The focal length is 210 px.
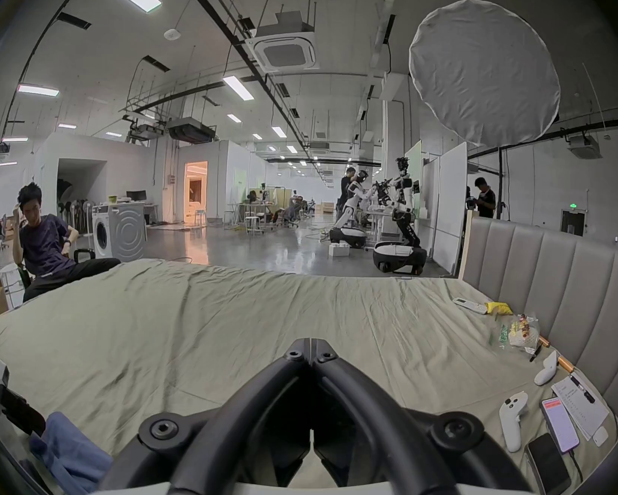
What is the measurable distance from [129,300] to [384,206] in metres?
2.707

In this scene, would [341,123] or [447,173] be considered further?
[341,123]

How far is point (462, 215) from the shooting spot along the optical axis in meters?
2.164

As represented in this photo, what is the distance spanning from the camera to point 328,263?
3.122 m

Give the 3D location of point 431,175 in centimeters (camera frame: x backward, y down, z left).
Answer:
(-326.7, -128.8, -218.6)

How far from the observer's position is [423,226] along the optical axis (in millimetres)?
3569

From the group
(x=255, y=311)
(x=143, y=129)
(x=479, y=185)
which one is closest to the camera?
(x=255, y=311)

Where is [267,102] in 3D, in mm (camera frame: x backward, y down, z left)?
(-5871, -4710, 1373)

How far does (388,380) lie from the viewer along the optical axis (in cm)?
37.6

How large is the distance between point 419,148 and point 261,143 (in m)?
6.019

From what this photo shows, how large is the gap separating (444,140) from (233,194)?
7548mm

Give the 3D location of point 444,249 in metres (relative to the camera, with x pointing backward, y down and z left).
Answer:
(-2.689, 0.017, -1.962)

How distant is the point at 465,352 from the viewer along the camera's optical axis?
1.378 ft

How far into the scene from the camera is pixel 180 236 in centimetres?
475.4

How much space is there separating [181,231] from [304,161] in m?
4.649

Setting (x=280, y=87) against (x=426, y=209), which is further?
(x=280, y=87)

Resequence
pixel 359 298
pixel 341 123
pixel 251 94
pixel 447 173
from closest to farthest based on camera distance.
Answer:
pixel 359 298 → pixel 447 173 → pixel 251 94 → pixel 341 123

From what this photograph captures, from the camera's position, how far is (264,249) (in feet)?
12.681

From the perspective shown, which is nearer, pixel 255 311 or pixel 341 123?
pixel 255 311

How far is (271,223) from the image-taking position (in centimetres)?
676.4

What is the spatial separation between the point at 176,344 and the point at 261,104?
24.668 ft

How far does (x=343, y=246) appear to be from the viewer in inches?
137.33

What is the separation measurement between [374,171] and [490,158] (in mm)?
5143
